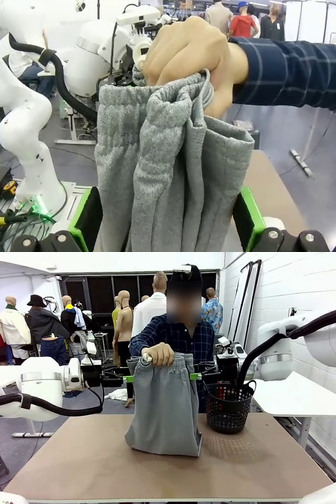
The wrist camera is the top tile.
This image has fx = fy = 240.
**Question:** Find the difference in distance from the camera, the surface at (335, 1) versus the surface at (114, 91). (Unit: meters) Digits only.
**Answer:** 4.31

**Question:** What's the depth to the surface at (284, 142) (meters)? Digits only.
**Answer:** 2.67

**Question:** Tell me which of the surface at (289, 180) and the surface at (313, 144) sits nearer to the lens.
**Answer:** surface at (289, 180)

